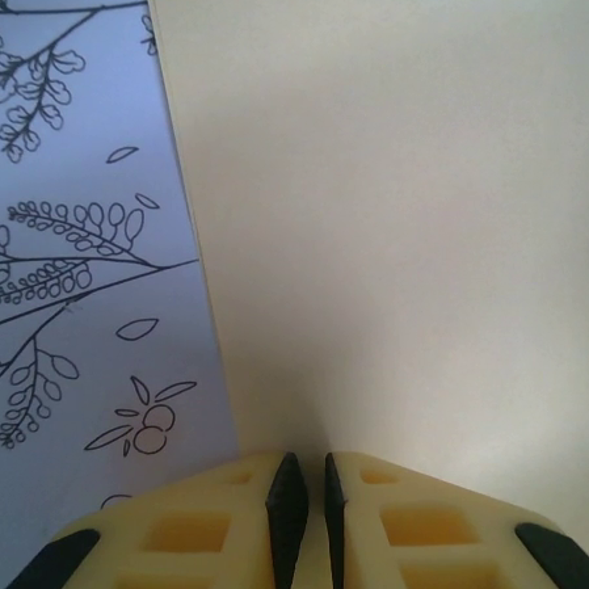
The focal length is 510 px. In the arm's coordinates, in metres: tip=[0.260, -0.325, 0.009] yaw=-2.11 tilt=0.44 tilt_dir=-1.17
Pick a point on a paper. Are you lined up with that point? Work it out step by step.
Paper: pixel (426, 156)
Going straight down, the gripper lands at: (305, 472)
Gap right in the image ≈ 0.023 m
Gap up in the image ≈ 0.057 m
Image right, in the arm's axes = (cos(yaw), sin(yaw)) = (cos(-2.11), sin(-2.11)) = (-0.513, -0.858)
Image up, in the arm's axes = (-sin(yaw), cos(yaw)) = (0.858, -0.513)
Move = gap right * image right + gap up * image up = 0.023 * (-0.513, -0.858) + 0.057 * (0.858, -0.513) = (0.037, -0.049) m
New position = tip + move = (0.260, -0.325) + (0.037, -0.049) = (0.297, -0.374) m
Length of the move = sqrt(0.037^2 + (-0.049)^2) = 0.061 m
Lined up (within 0.02 m)? 0.061 >= 0.02, so no
